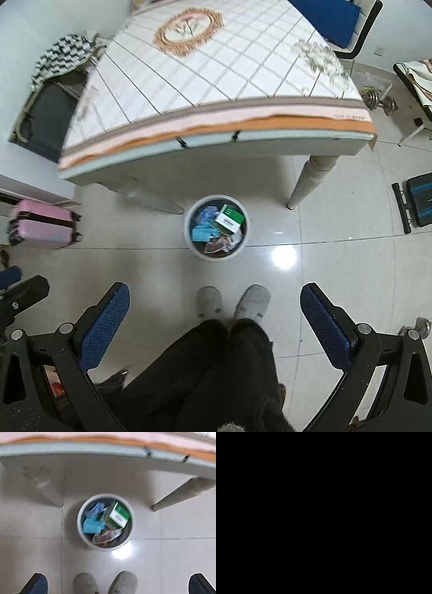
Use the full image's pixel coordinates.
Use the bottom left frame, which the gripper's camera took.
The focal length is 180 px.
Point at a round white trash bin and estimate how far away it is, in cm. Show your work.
Pixel: (83, 511)
Edge pixels: (98, 549), (112, 494)
Span in pixels = √((112 − 98)² + (549 − 494)²) = 57 px
Real span ≈ 23.7 cm
Depth = focal length × real span ÷ span in pixels = 180 × 23.7 ÷ 57 = 74.8 cm
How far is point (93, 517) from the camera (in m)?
0.739
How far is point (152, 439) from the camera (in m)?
0.281
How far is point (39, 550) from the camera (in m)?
0.797
